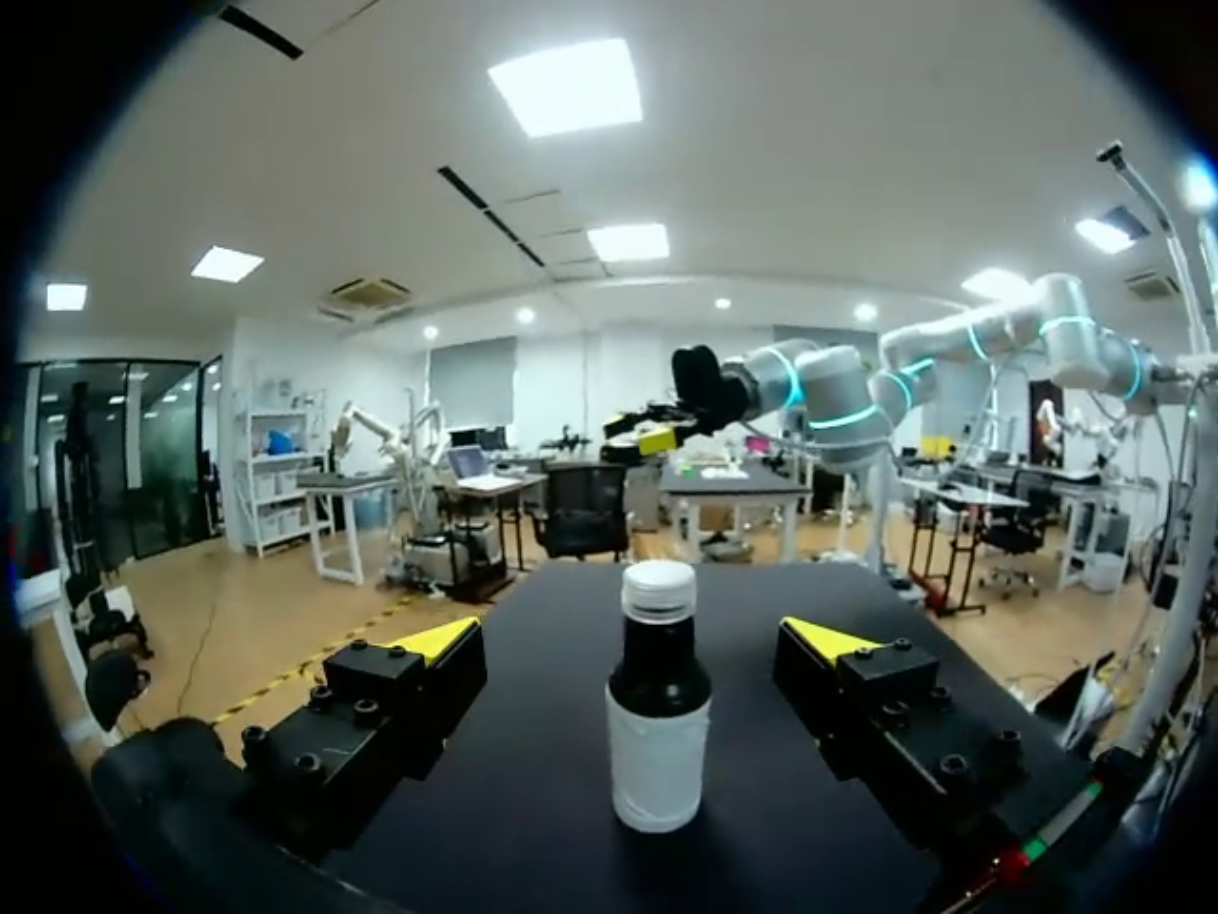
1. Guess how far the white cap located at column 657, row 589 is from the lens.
Estimated at 19.1 centimetres.
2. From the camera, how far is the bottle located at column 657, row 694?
It's 18.6 centimetres away.
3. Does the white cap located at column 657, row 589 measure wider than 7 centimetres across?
No
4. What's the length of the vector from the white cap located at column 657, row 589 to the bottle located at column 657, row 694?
Best guess: 5.8 centimetres.
